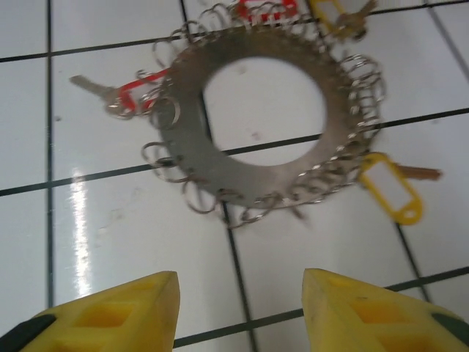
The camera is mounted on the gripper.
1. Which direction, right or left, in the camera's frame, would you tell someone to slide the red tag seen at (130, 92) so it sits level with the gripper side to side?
Right.
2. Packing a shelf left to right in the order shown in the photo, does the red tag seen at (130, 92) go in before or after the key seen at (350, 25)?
Before.
